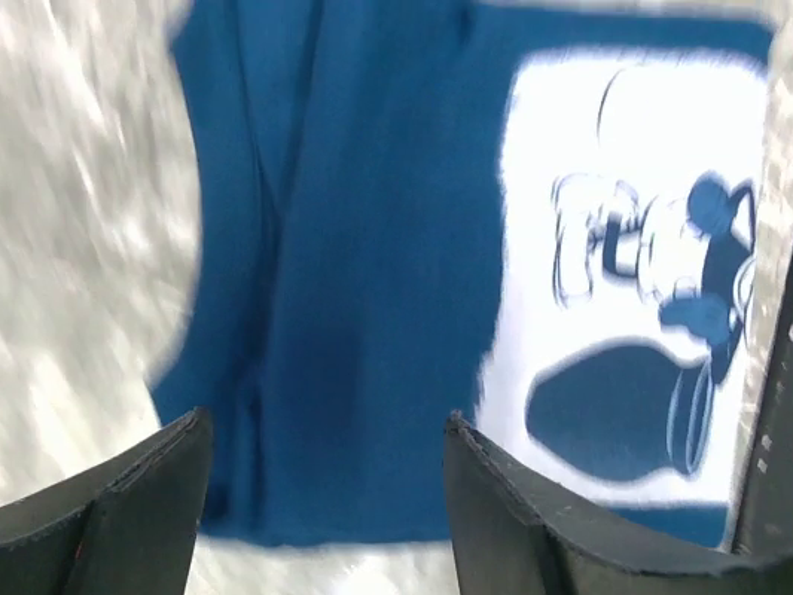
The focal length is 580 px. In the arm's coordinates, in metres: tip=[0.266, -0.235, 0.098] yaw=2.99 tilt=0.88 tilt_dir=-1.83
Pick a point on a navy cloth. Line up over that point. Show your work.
Navy cloth: pixel (348, 119)
Spot straight below the gripper: (310, 407)
Gap right in the picture ≈ 0.013 m
Gap up in the picture ≈ 0.107 m
Picture right, in the arm's axes = (cos(yaw), sin(yaw)) = (cos(2.99), sin(2.99)) = (-0.989, 0.151)
Picture up, in the arm's axes = (-sin(yaw), cos(yaw)) = (-0.151, -0.989)
Move = gap right × picture right + gap up × picture up = 0.013 × (-0.989, 0.151) + 0.107 × (-0.151, -0.989) = (-0.029, -0.104) m
Goal = tip + move = (0.266, -0.235) + (-0.029, -0.104) = (0.237, -0.339) m
Length of the move = √((-0.029)² + (-0.104)²) = 0.108 m
Lined up to begin with (within 0.02 m)? 0.108 ≥ 0.02, so no
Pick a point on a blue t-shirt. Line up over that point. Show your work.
Blue t-shirt: pixel (478, 208)
Spot straight below the gripper: (310, 407)
Gap right in the picture ≈ 0.062 m
Gap up in the picture ≈ 0.075 m
Picture right, in the arm's axes = (cos(yaw), sin(yaw)) = (cos(2.99), sin(2.99)) = (-0.989, 0.151)
Picture up, in the arm's axes = (-sin(yaw), cos(yaw)) = (-0.151, -0.989)
Move = gap right × picture right + gap up × picture up = 0.062 × (-0.989, 0.151) + 0.075 × (-0.151, -0.989) = (-0.073, -0.065) m
Goal = tip + move = (0.266, -0.235) + (-0.073, -0.065) = (0.193, -0.300) m
Length of the move = √((-0.073)² + (-0.065)²) = 0.098 m
Lined up to begin with (within 0.02 m)? 0.098 ≥ 0.02, so no
